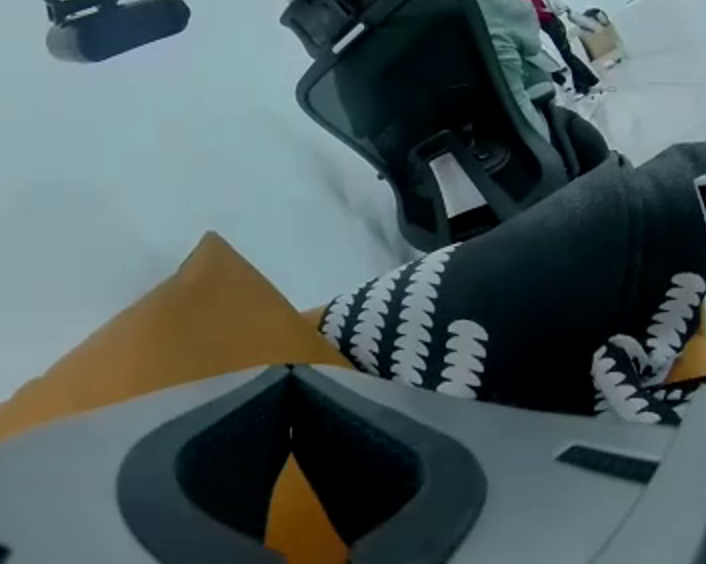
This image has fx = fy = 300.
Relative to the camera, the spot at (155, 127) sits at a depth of 0.472 m.
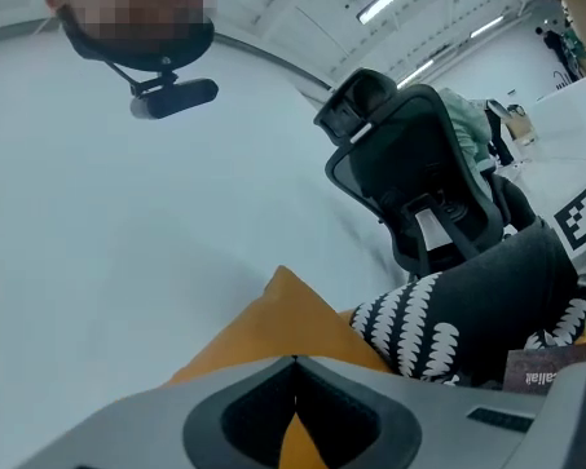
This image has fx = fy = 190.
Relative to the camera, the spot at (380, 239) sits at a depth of 1.164 m.
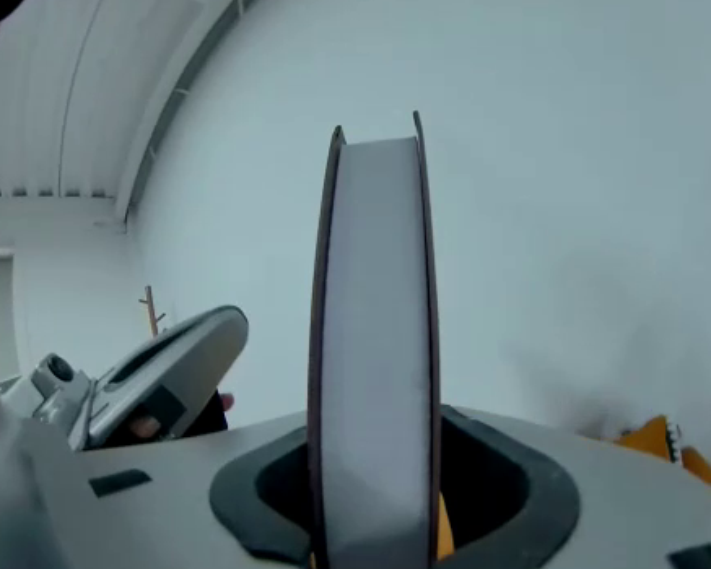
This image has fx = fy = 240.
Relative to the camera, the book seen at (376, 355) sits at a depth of 0.084 m.
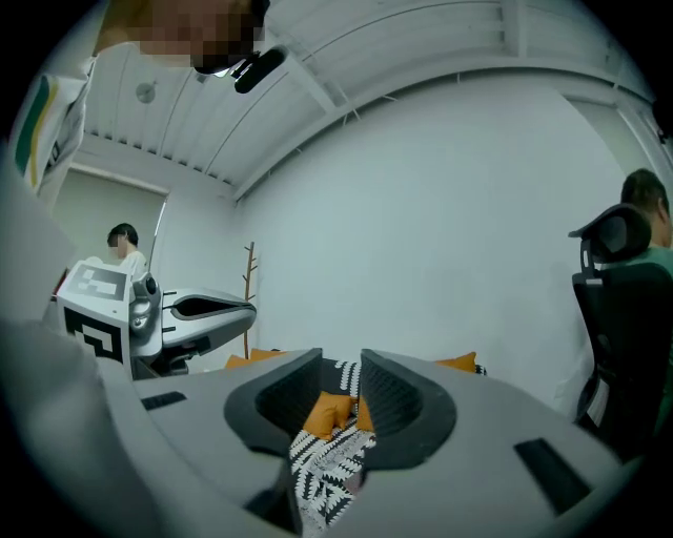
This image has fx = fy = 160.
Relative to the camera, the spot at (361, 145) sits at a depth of 1.077 m.
